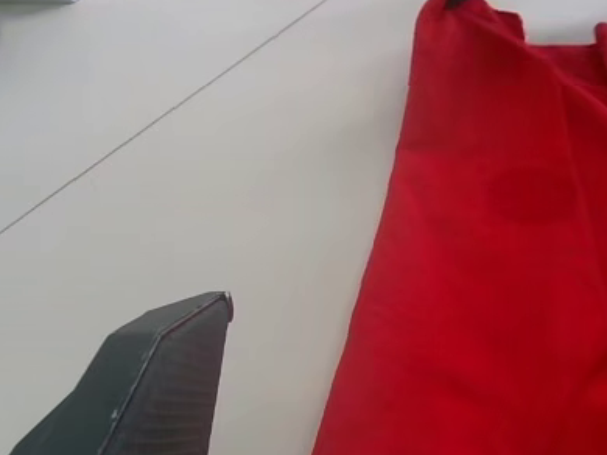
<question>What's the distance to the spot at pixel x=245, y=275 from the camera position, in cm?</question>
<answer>25.8 centimetres.</answer>
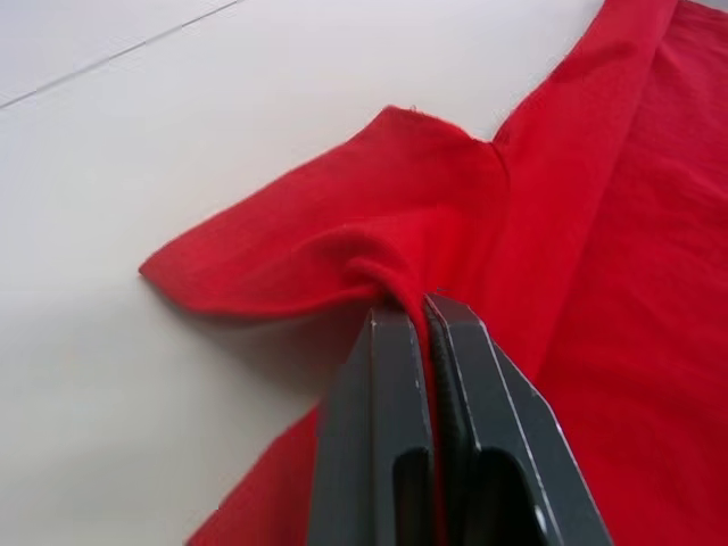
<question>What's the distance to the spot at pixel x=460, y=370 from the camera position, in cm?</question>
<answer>6.4 centimetres.</answer>
